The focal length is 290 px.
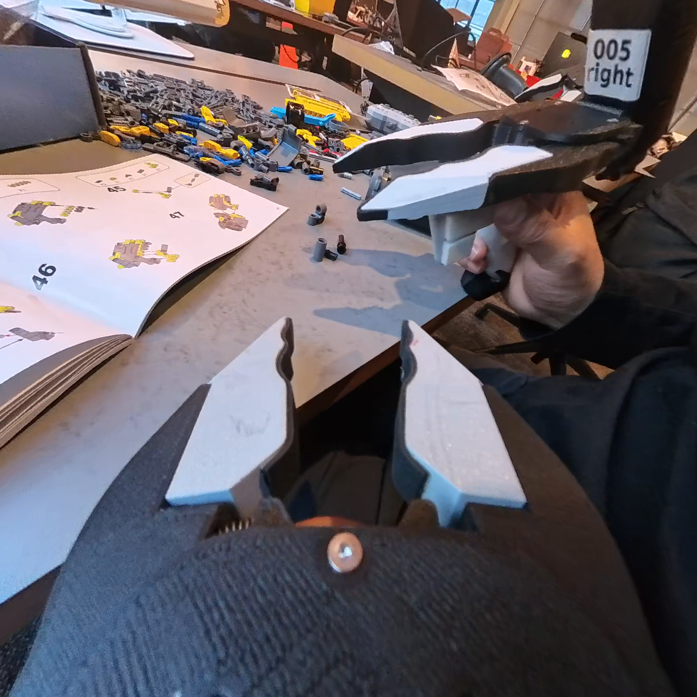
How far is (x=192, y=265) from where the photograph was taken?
0.165 m

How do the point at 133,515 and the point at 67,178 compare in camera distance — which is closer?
the point at 133,515

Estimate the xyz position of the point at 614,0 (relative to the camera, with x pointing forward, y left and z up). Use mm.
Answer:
(143, -130, 170)

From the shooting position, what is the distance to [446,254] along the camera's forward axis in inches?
7.15

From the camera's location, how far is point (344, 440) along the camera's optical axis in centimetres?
17.1

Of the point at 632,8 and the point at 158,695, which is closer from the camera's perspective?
the point at 158,695

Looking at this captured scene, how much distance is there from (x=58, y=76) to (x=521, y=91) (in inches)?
37.48

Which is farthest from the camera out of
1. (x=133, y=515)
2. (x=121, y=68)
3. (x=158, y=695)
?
(x=121, y=68)

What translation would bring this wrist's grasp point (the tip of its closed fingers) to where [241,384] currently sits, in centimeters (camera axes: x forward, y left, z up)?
(-6.1, 3.3, -2.6)

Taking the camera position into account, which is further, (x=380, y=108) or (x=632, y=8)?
(x=380, y=108)

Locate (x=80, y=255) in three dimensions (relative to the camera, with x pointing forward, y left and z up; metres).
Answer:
(0.146, 0.134, 0.046)

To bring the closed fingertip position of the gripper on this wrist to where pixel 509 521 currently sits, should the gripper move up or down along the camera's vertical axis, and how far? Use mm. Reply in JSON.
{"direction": "down", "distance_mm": 49}

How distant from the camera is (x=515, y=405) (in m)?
0.225

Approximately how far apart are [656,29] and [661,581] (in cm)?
23.1

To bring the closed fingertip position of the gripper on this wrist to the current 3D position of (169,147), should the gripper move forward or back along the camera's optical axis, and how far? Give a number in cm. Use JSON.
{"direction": "forward", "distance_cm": 10.9}

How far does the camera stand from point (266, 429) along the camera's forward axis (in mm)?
77

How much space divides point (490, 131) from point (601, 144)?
0.067 meters

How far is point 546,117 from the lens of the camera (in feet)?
0.565

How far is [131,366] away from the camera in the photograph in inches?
5.16

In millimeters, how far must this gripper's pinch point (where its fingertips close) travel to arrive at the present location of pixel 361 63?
889

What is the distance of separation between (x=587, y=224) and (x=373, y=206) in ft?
0.532

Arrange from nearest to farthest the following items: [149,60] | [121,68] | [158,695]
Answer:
[158,695]
[121,68]
[149,60]

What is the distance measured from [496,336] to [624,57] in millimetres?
1370

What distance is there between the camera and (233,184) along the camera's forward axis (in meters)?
0.266

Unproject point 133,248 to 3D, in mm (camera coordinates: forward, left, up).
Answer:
(160, 117, 54)

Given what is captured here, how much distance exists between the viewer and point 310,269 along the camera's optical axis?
0.216 m

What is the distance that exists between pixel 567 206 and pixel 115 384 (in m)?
0.271
